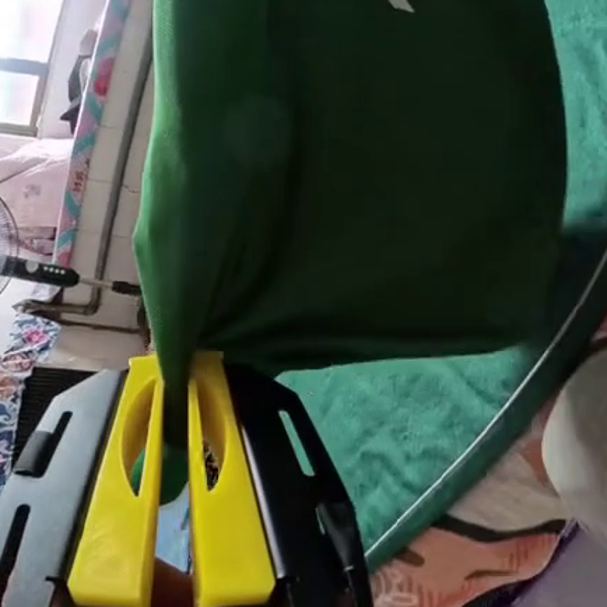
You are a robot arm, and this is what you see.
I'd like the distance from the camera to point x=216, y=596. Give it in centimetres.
Roughly 5 cm.
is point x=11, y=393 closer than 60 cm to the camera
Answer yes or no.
No.
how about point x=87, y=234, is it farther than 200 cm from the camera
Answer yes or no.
No.
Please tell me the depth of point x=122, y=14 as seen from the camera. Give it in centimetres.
Roughly 126 cm.
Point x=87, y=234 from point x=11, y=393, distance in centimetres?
Roughly 87 cm.
